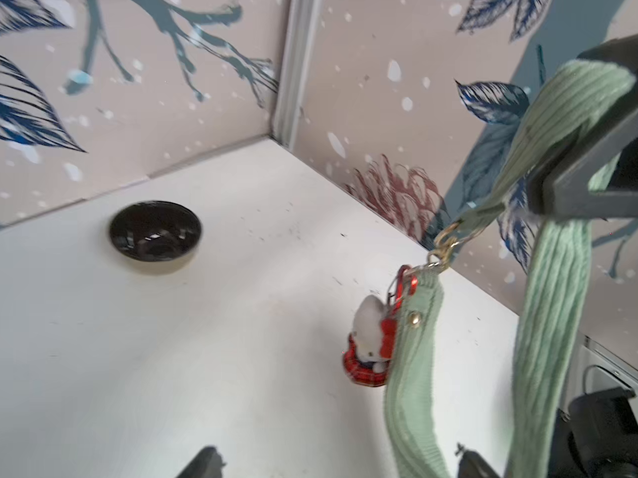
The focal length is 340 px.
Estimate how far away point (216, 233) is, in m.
0.56
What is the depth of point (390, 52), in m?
0.64
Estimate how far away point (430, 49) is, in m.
0.60
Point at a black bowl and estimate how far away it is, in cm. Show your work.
Location: (157, 229)
Opposite edges: (155, 201), (155, 261)
Apparent size = 261 - 201 = 60 px
True size: about 8.3 cm
Distance from the camera = focal length * true size / apparent size = 340 * 8.3 / 60 = 47.0 cm
